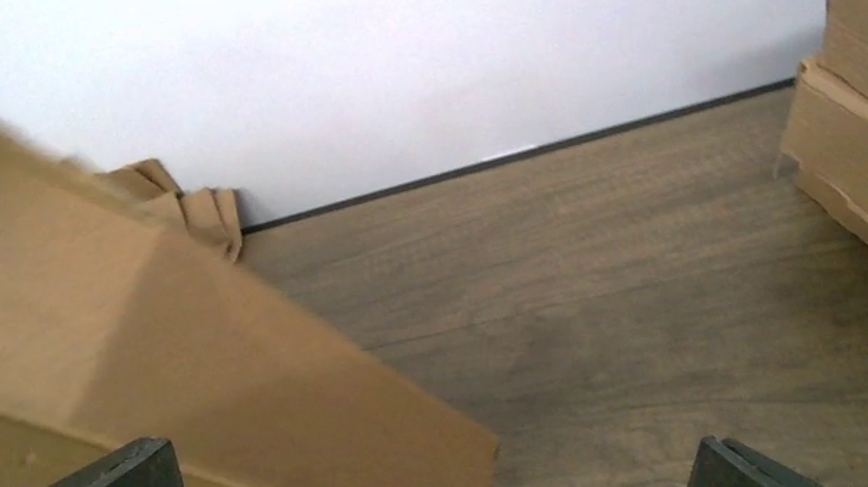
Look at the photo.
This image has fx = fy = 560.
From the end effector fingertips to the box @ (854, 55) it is 11.5 inches.
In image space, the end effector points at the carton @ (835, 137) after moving up.
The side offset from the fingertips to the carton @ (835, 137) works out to 8.1 inches right.
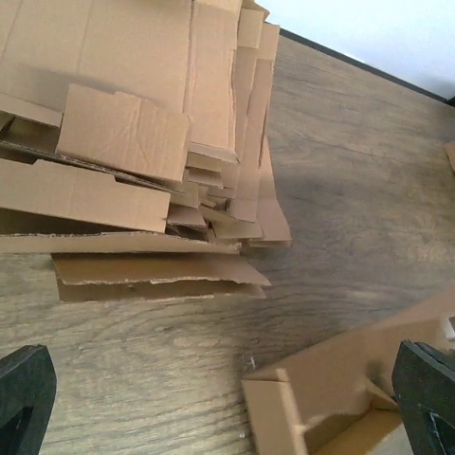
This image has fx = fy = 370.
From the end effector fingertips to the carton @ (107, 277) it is 7.2 inches.
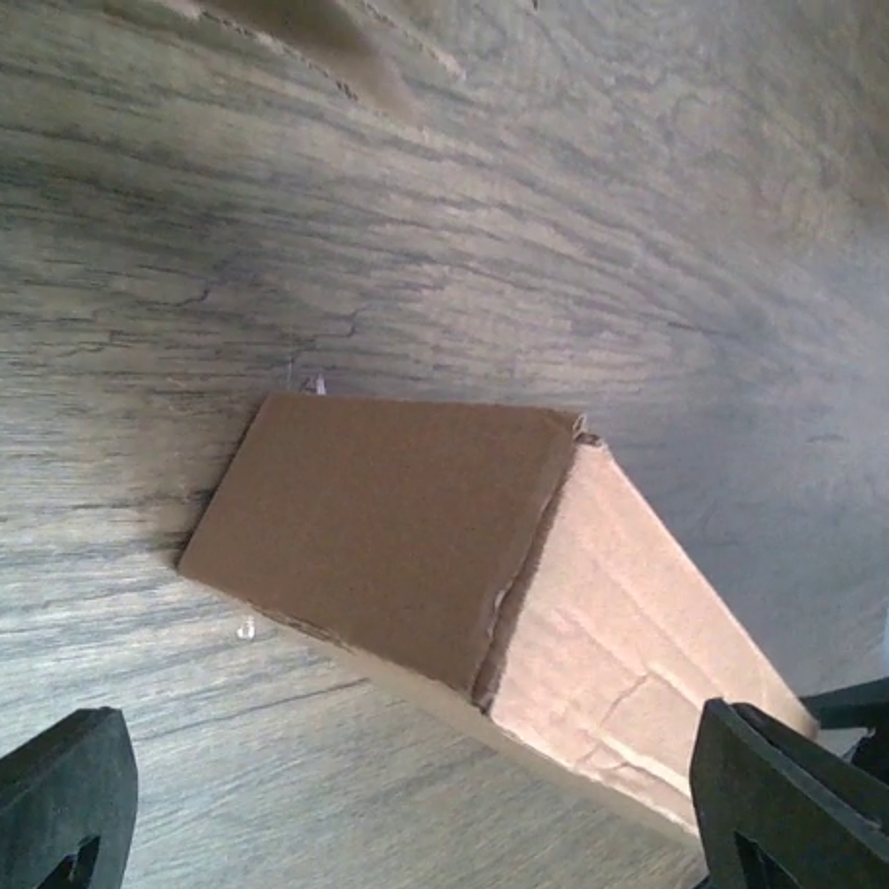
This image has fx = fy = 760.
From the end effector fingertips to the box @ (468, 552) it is 1.5 inches.
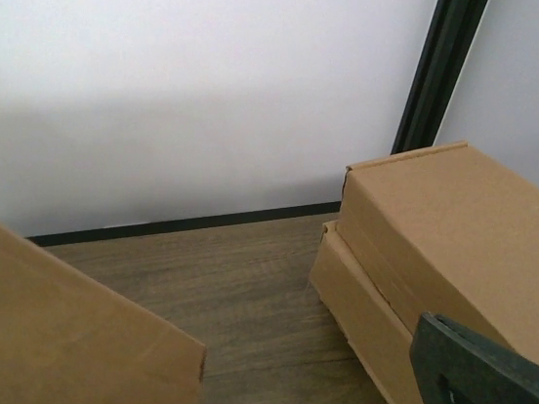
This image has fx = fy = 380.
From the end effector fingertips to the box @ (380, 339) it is 6.3 inches.
